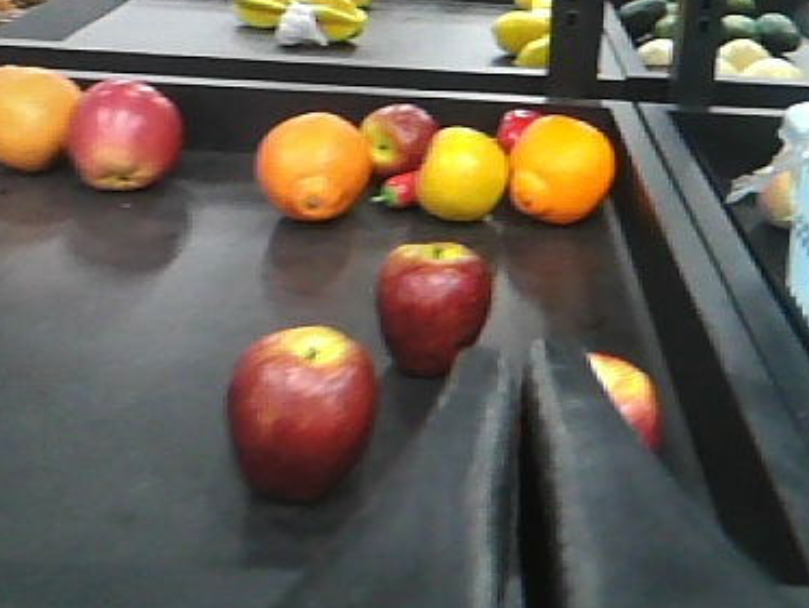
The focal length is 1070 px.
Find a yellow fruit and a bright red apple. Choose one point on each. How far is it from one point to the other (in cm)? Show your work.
Yellow fruit: pixel (461, 184), depth ≈ 89.2 cm
Bright red apple: pixel (124, 141), depth ≈ 91.5 cm
Difference in the image plane ≈ 29.0 cm
Depth difference = 91.5 − 89.2 = 2.3 cm
Straight-line distance = √(difference in the image plane² + depth difference²) = √(29.0² + 2.3²) = 29.1 cm
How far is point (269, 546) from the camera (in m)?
0.519
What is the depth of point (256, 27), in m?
1.564
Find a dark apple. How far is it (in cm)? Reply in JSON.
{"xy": [399, 130], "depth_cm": 97.6}
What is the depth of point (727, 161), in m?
1.082
